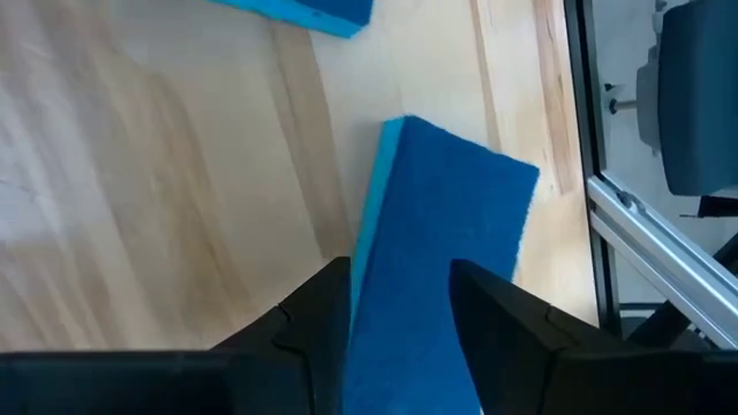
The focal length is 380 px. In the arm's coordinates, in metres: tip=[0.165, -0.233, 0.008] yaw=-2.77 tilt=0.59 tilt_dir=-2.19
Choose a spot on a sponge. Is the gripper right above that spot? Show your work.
Sponge: at (450, 220)
Spot straight below the gripper: (394, 272)
Gap right in the picture ≈ 0.021 m
Gap up in the picture ≈ 0.015 m
Picture right, in the arm's axes = (cos(yaw), sin(yaw)) = (cos(-2.77), sin(-2.77)) = (-0.932, -0.363)
Picture up, in the arm's axes = (-sin(yaw), cos(yaw)) = (0.363, -0.932)
Move = gap right × picture right + gap up × picture up = 0.021 × (-0.932, -0.363) + 0.015 × (0.363, -0.932) = (-0.014, -0.022) m
New position = tip + move = (0.165, -0.233) + (-0.014, -0.022) = (0.151, -0.255) m
Distance to move = √((-0.014)² + (-0.022)²) = 0.026 m
Lined up (within 0.02 m)? 0.026 ≥ 0.02, so no
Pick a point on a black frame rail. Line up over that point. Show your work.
Black frame rail: at (585, 92)
Spot straight below the gripper: (394, 272)
Gap right in the picture ≈ 0.118 m
Gap up in the picture ≈ 0.073 m
Picture right, in the arm's axes = (cos(yaw), sin(yaw)) = (cos(-2.77), sin(-2.77)) = (-0.932, -0.363)
Picture up, in the arm's axes = (-sin(yaw), cos(yaw)) = (0.363, -0.932)
Move = gap right × picture right + gap up × picture up = 0.118 × (-0.932, -0.363) + 0.073 × (0.363, -0.932) = (-0.083, -0.111) m
New position = tip + move = (0.165, -0.233) + (-0.083, -0.111) = (0.082, -0.344) m
Distance to move = √((-0.083)² + (-0.111)²) = 0.139 m
Already lined up (within 0.02 m)? 0.139 ≥ 0.02, so no
